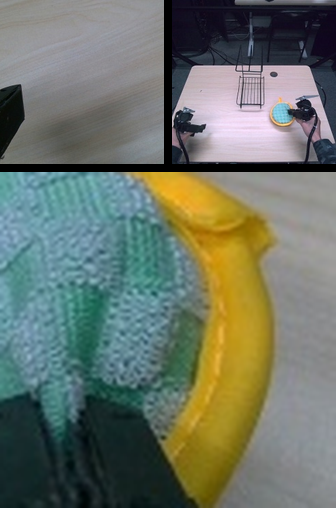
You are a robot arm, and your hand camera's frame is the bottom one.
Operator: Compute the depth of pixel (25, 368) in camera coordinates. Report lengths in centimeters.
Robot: The camera is 10.8 centimeters from pixel (25, 368).
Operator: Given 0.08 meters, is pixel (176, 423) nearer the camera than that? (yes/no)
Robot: No.
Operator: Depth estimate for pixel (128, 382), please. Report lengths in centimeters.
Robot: Looks like 11.5 centimeters.
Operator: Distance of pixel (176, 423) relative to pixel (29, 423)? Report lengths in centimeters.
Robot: 3.3 centimeters or so.
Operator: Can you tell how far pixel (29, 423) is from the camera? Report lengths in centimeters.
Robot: I'd estimate 9.5 centimeters.
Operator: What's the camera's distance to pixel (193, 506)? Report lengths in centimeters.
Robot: 7.8 centimeters.
